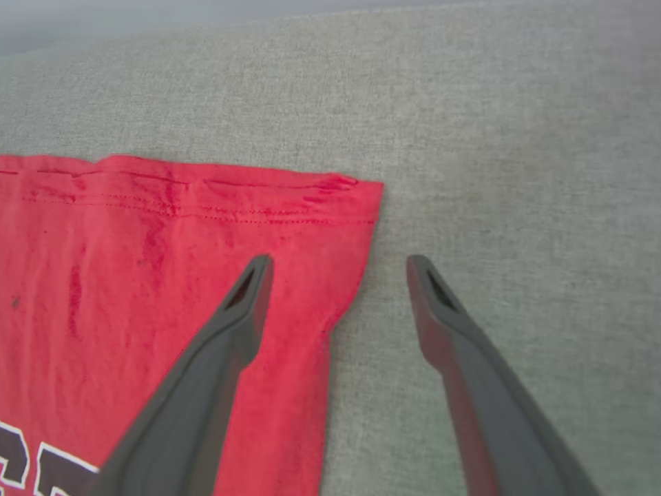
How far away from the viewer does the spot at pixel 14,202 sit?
Looks like 209 mm.
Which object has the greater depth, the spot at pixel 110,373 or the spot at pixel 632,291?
Farther: the spot at pixel 110,373
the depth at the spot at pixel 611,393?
I'd estimate 126 mm.
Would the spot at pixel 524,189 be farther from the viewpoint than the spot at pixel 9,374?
no
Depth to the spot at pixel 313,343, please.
Estimated at 152 mm.
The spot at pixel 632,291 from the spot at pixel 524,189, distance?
Just about 58 mm.
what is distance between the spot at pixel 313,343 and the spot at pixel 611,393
I'd say 120 mm.
